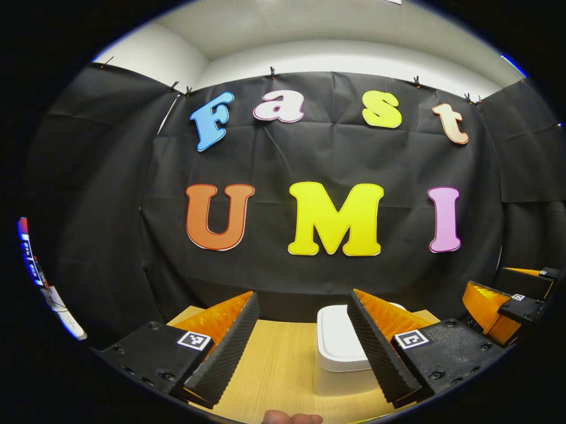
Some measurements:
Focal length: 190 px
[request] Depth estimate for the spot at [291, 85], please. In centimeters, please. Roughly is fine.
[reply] The depth is 68 cm.
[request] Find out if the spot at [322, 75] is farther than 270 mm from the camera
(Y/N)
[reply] Y.
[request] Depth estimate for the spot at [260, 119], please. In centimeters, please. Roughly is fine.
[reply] Maybe 69 cm.
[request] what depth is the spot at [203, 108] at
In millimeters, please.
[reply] Somewhere near 720 mm.
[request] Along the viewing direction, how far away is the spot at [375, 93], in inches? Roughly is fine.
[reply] The spot at [375, 93] sits about 24 in away.
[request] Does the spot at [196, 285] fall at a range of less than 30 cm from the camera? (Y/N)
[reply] N.
